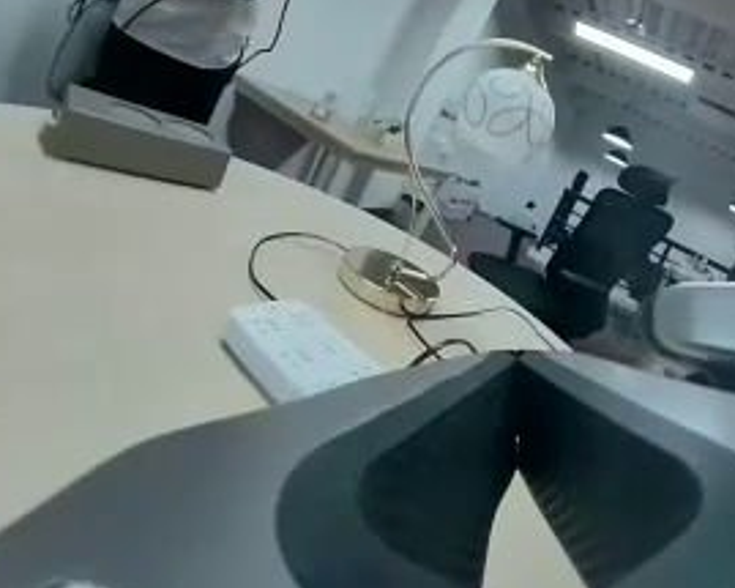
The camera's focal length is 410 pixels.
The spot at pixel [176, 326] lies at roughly 36 cm from the camera.
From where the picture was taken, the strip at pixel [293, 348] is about 35 cm away.
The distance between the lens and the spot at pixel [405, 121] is 53 cm.
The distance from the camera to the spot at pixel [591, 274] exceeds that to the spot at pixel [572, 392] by 146 cm.
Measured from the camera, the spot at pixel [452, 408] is 9 cm away.
